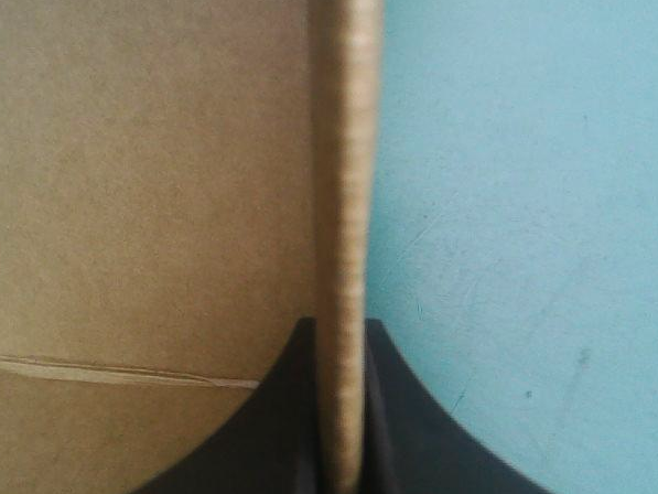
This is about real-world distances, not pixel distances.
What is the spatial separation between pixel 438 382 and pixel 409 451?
26.1cm

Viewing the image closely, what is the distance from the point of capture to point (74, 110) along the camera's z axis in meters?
0.18

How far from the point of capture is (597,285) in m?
0.32

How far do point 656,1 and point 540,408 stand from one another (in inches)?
10.70

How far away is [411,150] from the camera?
0.35 m

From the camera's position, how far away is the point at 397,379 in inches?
3.71

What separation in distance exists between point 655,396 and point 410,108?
0.723 feet

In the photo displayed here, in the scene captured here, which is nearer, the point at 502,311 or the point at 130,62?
the point at 130,62

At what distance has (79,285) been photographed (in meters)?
0.20

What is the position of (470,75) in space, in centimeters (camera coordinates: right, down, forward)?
(9.3, -11.3, 35.2)

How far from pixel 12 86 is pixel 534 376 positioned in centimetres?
29.2

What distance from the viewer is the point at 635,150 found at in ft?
1.10

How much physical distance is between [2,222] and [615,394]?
315mm

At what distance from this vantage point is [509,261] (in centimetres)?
33.1

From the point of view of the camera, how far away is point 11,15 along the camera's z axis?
6.77 inches

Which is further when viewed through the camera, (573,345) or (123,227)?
(573,345)

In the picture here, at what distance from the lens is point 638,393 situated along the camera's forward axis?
313mm

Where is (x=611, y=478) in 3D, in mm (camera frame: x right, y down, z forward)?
(154, 126, 307)

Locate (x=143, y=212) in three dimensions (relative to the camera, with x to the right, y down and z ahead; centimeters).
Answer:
(-6.4, -1.2, 18.9)

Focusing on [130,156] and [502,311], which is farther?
[502,311]

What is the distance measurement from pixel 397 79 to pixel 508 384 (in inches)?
7.94
